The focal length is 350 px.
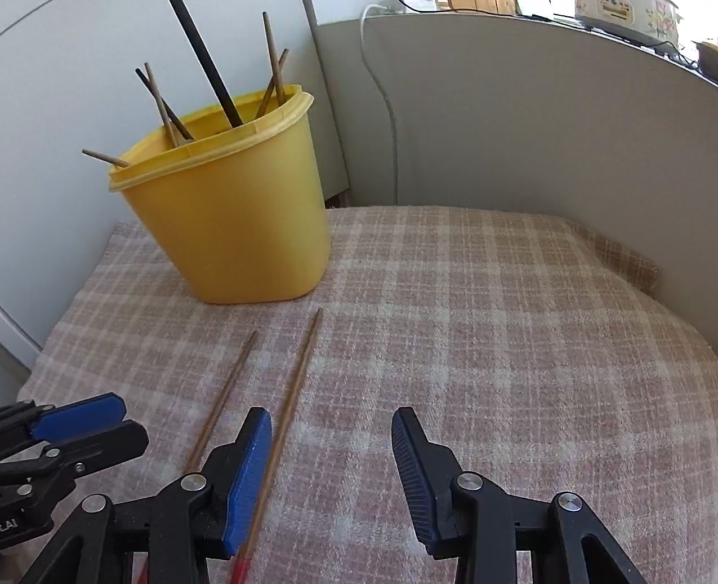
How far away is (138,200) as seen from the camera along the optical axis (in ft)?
0.617

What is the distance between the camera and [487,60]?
27.5 centimetres

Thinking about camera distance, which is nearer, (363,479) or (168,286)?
(363,479)

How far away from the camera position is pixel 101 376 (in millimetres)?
237

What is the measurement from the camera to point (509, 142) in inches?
12.60

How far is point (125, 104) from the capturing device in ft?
1.062

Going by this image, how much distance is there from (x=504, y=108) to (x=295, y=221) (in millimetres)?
253

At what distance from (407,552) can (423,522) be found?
0.097 m

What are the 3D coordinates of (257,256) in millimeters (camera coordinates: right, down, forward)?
(-68, -25, 229)

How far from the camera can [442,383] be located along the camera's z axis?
198 millimetres

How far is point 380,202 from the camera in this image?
58.1cm

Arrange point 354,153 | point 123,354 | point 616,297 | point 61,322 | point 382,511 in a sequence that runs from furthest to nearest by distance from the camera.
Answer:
point 354,153 > point 61,322 > point 123,354 > point 616,297 > point 382,511

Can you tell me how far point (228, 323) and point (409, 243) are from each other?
163 mm

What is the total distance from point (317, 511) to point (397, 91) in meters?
0.452

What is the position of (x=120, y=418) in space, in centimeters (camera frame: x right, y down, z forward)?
(-13.1, 6.7, 14.8)

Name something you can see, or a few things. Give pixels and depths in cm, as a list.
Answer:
- tub (231, 216): 20.1 cm
- wall (545, 93): 25.1 cm
- chopsticks (291, 403): 20.1 cm

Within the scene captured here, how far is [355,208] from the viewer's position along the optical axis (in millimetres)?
341

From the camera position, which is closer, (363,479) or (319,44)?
(363,479)
